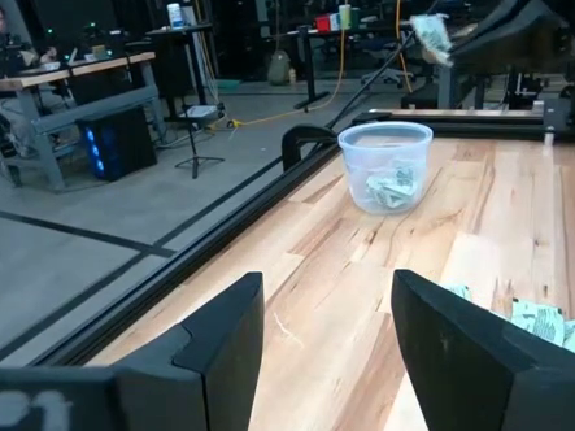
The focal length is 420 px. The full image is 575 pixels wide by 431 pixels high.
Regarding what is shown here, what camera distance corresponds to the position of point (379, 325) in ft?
1.059

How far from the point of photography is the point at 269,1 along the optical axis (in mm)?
4900

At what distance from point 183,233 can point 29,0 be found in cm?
235.5

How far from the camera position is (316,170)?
0.640 m

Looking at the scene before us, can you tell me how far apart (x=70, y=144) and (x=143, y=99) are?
27.27 inches

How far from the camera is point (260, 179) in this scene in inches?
111.83

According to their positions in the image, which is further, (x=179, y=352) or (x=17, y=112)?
(x=17, y=112)

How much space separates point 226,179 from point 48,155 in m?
1.318

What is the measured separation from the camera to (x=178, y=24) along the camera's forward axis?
3.772m

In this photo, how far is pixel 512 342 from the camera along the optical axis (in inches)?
2.63

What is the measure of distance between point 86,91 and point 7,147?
0.907 meters

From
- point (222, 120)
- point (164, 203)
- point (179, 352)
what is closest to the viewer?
point (179, 352)

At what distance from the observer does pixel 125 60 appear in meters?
2.911

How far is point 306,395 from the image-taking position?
0.892 ft

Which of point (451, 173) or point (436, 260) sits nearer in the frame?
point (436, 260)

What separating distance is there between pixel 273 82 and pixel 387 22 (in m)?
2.030

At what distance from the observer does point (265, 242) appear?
46.1 centimetres

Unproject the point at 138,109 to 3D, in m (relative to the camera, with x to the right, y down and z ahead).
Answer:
(-1.155, -0.818, 3.266)

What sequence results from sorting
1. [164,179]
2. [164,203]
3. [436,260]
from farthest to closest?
[164,179] > [164,203] > [436,260]

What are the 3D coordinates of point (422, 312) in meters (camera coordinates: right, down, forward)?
(0.028, 0.020, 0.086)

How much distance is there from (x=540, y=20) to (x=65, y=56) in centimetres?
311.2

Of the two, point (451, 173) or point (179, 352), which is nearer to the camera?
point (179, 352)

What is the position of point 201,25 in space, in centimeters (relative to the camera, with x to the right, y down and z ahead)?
(-74.2, -164.9, 365.2)
